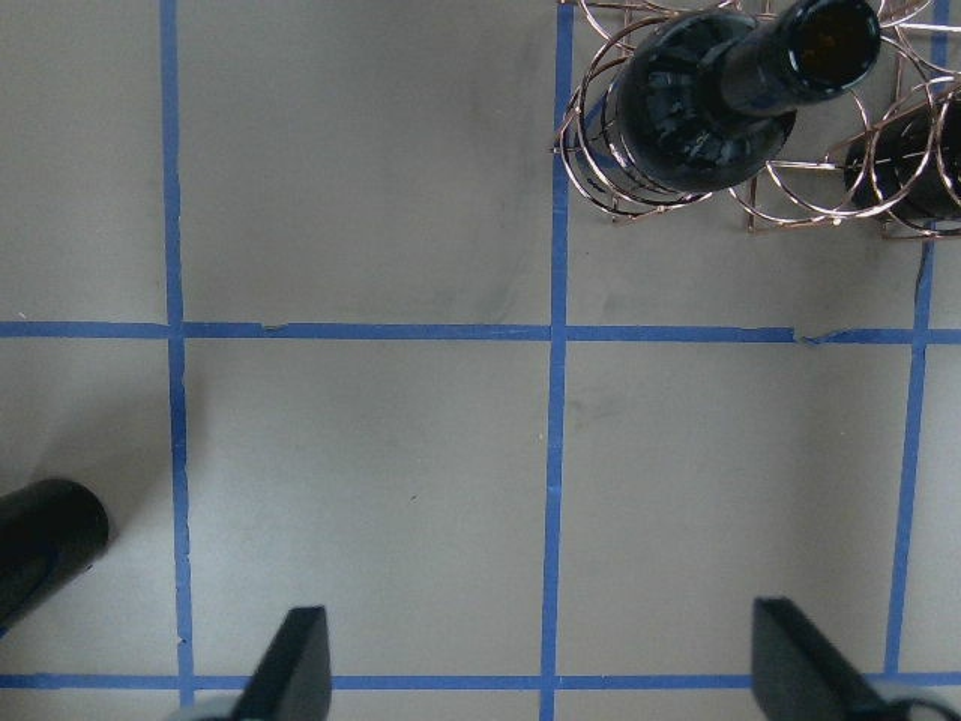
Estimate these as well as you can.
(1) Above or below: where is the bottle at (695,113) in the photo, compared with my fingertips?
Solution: Above
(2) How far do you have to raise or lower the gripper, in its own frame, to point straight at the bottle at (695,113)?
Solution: Up by 14.0 centimeters
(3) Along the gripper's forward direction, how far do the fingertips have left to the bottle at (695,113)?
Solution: 10.7 centimeters
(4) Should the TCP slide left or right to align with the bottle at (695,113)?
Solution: Right
